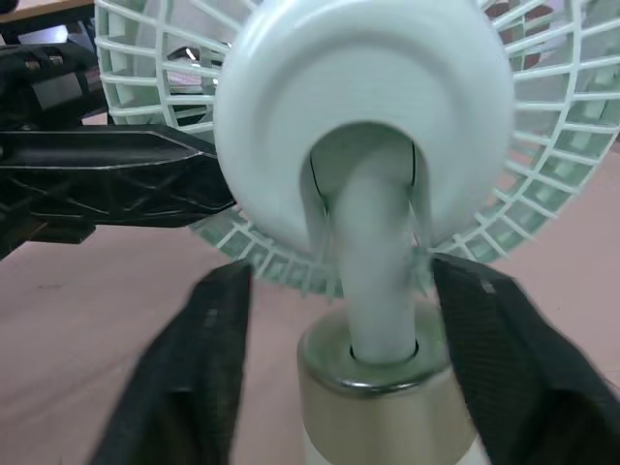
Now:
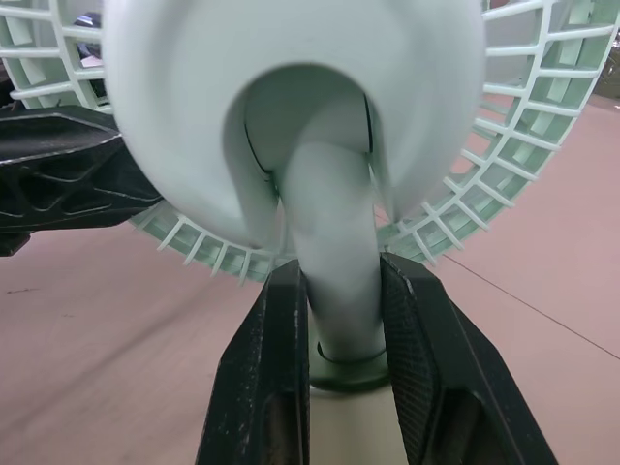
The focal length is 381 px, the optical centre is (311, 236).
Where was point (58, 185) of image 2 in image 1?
[140, 191]
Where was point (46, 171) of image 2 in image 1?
[134, 178]
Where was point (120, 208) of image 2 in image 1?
[189, 213]
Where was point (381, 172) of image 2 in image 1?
[419, 204]
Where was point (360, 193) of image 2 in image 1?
[397, 216]
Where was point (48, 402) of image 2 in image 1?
[61, 394]
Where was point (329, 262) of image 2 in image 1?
[364, 273]
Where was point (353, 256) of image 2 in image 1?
[384, 270]
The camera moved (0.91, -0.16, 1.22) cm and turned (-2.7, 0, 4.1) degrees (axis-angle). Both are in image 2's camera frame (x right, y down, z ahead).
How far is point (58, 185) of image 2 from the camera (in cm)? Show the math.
Same point in image 1: (140, 191)
Lens distortion: small
Without the rotation = (140, 191) rotated by (2.7, 0, -4.1) degrees = (136, 185)
Shift in x = 136 - 58 = 78 px
Pixels from centre = 136 - 311 = -175 px
Depth = (focal length * move right - pixels from centre * move ahead) / shift = (381 * 0.91 - (-175) * 1.22) / 78 = (346.71 - (-213.5)) / 78 = 560.21 / 78 = 7.2 cm
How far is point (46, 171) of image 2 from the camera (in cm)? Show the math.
Same point in image 1: (134, 178)
Lens distortion: small
Without the rotation = (134, 178) rotated by (2.7, 0, -4.1) degrees = (128, 172)
Shift in x = 128 - 46 = 82 px
Pixels from centre = 128 - 311 = -183 px
Depth = (focal length * move right - pixels from centre * move ahead) / shift = (381 * 0.91 - (-183) * 1.22) / 82 = (346.71 - (-223.26)) / 82 = 569.97 / 82 = 7.0 cm
